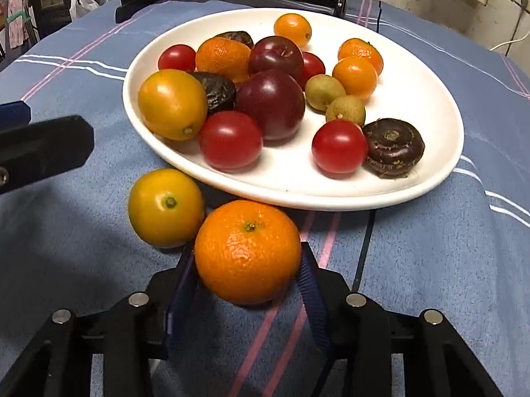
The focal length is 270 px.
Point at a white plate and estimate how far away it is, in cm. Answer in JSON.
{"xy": [284, 176], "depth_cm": 14.9}
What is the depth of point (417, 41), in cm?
32.0
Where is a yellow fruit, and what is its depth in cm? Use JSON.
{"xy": [165, 201], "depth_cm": 11.0}
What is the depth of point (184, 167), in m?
0.12
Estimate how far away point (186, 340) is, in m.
0.10
